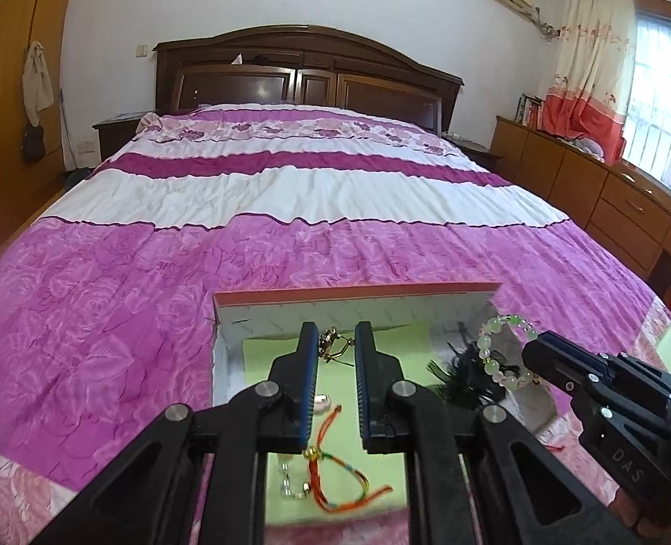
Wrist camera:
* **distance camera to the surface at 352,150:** 94.2 centimetres.
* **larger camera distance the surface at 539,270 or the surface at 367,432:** The surface at 539,270.
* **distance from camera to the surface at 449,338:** 31.3 centimetres.
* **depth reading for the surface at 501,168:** 191.4 centimetres.
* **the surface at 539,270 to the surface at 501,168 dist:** 187.5 centimetres.
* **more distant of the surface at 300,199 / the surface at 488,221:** The surface at 488,221.
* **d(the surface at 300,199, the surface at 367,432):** 50.9 centimetres.
